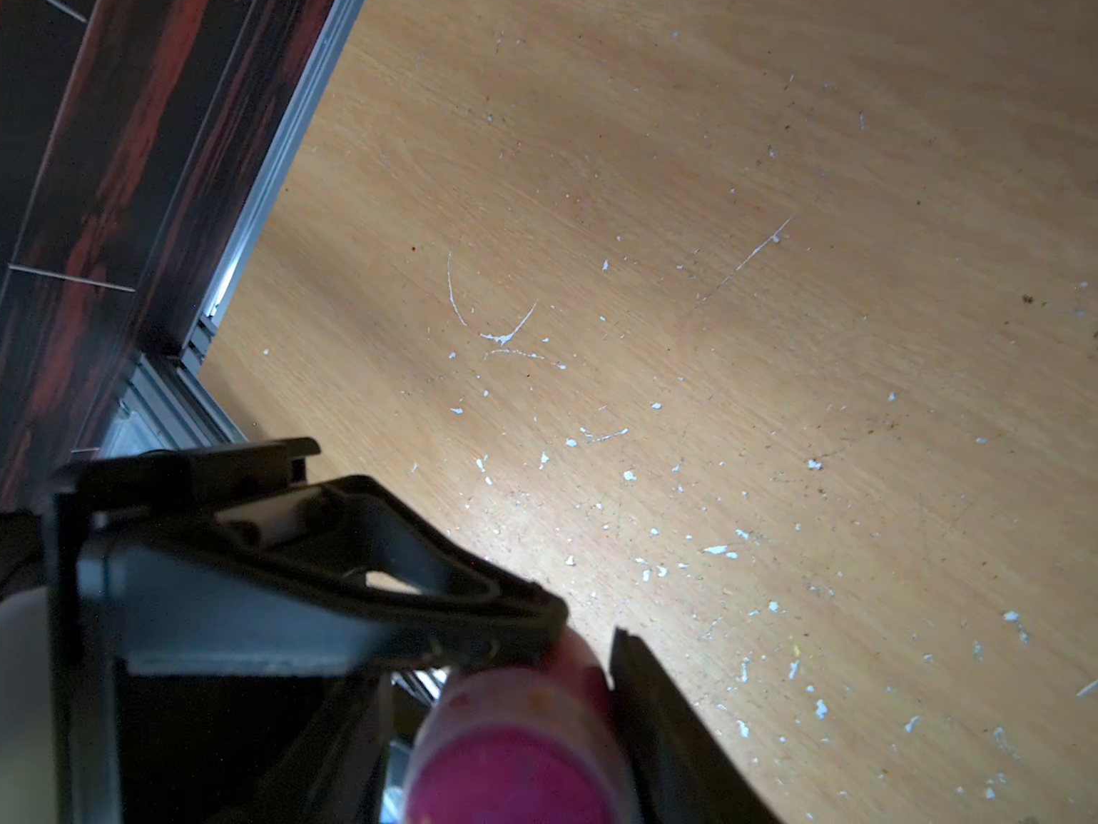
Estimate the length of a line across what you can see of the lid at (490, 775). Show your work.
Actual size ≈ 2.4 cm
Edges: (417, 775), (593, 775)
Size in pixels = 593 - 417 = 176 px
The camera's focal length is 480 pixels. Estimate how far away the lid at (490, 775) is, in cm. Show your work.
Depth = focal length * actual size / size in pixels = 480 * 2.4 / 176 = 6.5 cm
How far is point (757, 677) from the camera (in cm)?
31.7
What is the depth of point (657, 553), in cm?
34.5
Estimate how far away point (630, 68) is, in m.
0.36
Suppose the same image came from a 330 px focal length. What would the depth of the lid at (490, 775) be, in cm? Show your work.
Depth = focal length * actual size / size in pixels = 330 * 2.4 / 176 = 4.5 cm
